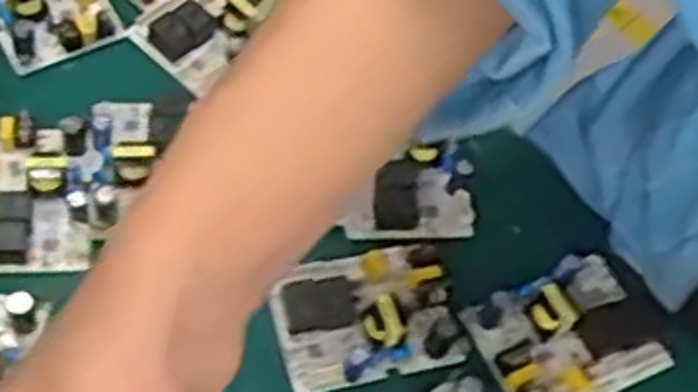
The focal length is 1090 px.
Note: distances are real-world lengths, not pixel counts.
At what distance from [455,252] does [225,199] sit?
0.826 feet

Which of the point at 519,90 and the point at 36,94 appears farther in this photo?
the point at 36,94

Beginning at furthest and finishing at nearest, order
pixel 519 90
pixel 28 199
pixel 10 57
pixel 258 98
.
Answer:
pixel 10 57
pixel 28 199
pixel 519 90
pixel 258 98

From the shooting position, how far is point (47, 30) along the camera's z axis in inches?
22.62

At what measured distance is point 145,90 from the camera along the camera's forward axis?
0.57 meters

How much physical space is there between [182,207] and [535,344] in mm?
258

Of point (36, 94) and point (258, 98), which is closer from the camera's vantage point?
point (258, 98)

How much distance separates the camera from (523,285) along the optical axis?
0.53 meters

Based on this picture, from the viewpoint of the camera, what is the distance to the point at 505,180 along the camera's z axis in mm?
551

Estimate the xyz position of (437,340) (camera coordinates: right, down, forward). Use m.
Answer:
(0.040, 0.065, 0.499)

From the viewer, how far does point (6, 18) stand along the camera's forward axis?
0.58m

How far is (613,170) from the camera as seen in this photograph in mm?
515

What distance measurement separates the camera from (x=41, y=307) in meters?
0.48

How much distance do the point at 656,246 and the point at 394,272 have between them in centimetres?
11.8

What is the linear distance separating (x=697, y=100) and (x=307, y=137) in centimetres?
18.0

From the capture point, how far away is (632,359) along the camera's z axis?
51.7 centimetres

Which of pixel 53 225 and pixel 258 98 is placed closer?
pixel 258 98

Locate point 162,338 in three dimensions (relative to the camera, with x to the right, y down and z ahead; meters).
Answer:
(-0.052, 0.040, 0.303)

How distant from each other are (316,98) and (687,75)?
0.18 m

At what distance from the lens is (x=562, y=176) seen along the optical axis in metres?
0.56

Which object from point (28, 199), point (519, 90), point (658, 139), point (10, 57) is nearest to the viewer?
point (519, 90)

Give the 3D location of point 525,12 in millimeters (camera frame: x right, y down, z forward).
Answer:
(53, -55, 330)

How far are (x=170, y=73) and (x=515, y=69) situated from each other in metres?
0.26
